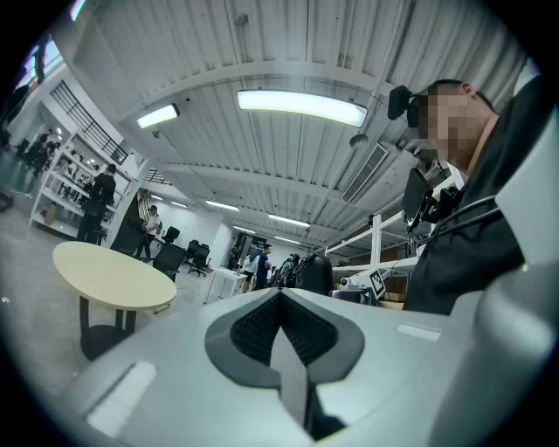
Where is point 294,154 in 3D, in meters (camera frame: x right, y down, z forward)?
(0.253, -1.115, 1.958)

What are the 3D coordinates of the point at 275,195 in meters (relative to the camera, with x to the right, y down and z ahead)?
(-0.090, -0.724, 3.403)

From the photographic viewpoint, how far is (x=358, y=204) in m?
2.142

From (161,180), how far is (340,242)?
8639 millimetres

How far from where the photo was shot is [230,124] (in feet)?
5.450

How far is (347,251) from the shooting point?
250.6 centimetres

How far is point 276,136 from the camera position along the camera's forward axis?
1.734 m

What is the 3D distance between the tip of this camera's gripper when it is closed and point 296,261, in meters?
3.198

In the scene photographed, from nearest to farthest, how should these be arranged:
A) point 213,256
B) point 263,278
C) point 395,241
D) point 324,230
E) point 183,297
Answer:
point 395,241
point 183,297
point 263,278
point 324,230
point 213,256

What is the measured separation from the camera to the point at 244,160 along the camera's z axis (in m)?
2.399

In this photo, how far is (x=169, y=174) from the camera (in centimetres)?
347.1

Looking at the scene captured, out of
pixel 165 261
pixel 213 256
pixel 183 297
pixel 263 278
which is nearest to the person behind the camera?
pixel 165 261

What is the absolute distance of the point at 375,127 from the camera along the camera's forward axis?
1.138 m

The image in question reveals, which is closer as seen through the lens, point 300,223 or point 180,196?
point 300,223

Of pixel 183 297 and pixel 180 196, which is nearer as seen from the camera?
pixel 183 297

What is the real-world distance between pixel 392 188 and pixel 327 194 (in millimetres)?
1096

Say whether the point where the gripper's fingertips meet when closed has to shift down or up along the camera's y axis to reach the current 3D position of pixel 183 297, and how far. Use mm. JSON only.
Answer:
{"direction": "down", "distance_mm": 1521}

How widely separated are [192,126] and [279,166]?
1.761 meters

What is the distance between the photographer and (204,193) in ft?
14.816

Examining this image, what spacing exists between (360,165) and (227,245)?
576.3 centimetres

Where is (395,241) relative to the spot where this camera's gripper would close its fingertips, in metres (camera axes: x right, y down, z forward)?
(1.564, 0.189, 1.324)

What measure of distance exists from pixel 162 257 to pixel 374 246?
292.9 cm

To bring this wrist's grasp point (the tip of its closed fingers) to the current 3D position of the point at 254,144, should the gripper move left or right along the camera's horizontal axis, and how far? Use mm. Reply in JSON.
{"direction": "left", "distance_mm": 411}

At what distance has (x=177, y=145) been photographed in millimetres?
2279

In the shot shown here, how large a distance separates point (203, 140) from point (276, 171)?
154.5 centimetres

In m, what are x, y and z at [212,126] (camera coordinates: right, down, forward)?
(-1.083, -1.597, 1.730)

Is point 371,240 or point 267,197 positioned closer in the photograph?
point 371,240
